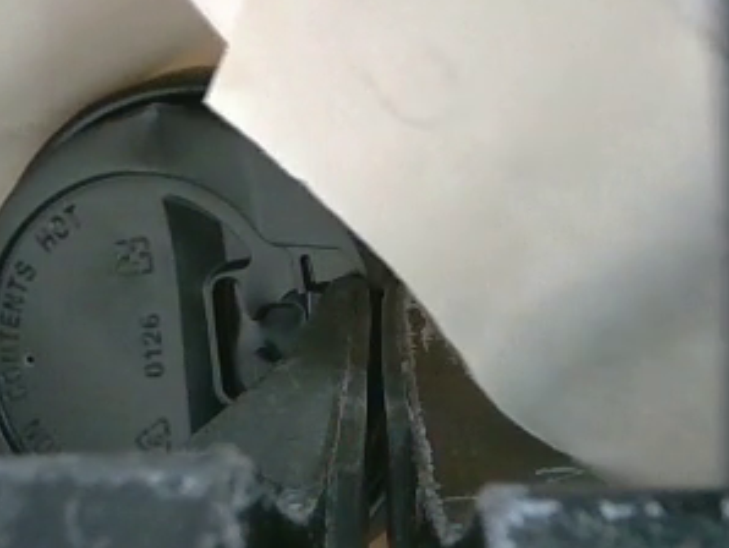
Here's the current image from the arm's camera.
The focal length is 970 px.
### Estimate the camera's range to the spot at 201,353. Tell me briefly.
I'd say 0.149 m.

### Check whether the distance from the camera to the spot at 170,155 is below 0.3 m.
yep

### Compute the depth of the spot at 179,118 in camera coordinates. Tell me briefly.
The depth is 0.138 m.

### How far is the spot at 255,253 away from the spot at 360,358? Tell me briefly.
I get 0.038 m.

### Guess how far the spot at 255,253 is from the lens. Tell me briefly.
That's 0.142 m.

